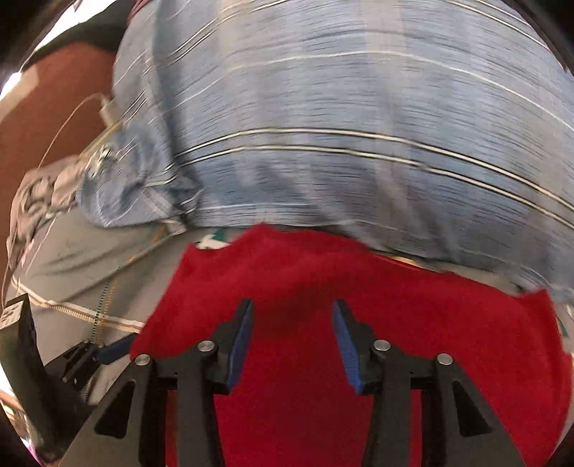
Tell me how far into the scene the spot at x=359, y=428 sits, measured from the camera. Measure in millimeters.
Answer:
103 millimeters
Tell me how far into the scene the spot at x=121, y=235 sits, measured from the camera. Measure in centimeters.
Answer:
24.3 centimeters
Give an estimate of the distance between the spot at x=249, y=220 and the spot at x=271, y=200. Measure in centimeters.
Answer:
4.4 centimeters
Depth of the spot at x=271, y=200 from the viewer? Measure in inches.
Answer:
9.6 inches
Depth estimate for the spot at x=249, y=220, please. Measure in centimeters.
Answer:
26.9 centimeters
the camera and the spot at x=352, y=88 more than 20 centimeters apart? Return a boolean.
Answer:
false
